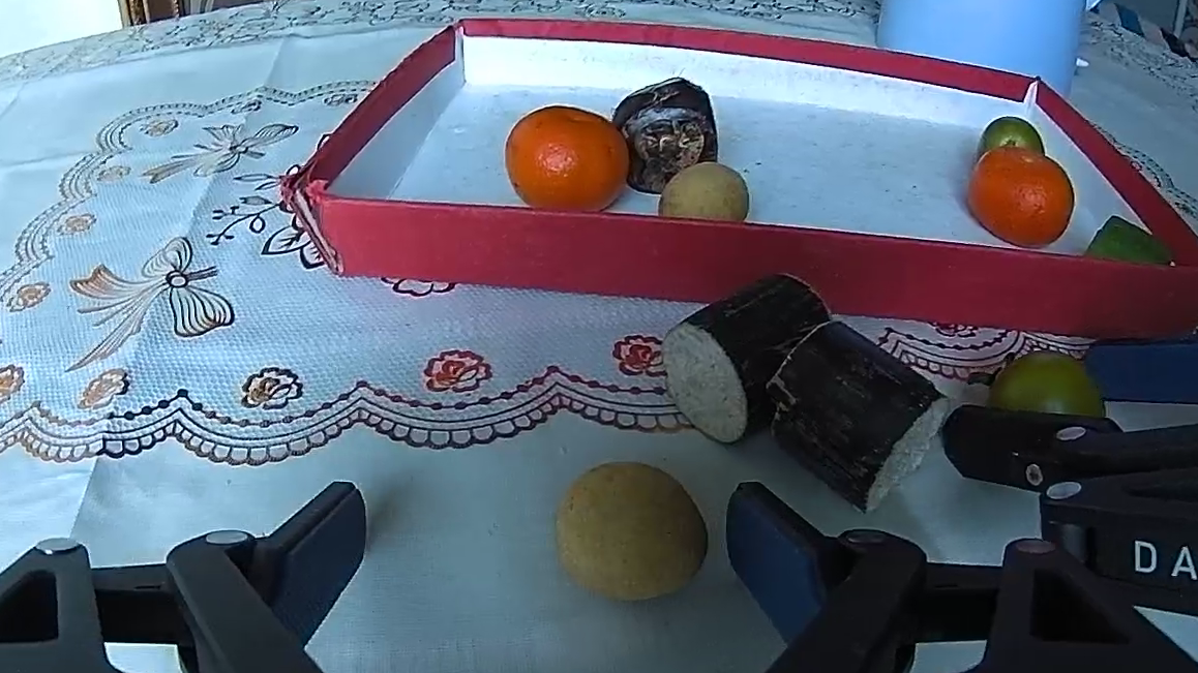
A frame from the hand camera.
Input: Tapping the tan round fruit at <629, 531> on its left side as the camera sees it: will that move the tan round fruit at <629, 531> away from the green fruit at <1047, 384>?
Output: no
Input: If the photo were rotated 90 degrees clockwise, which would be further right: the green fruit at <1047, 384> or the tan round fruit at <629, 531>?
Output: the green fruit
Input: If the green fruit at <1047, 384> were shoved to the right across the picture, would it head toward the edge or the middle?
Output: the edge
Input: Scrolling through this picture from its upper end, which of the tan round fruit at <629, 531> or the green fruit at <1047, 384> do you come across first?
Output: the green fruit
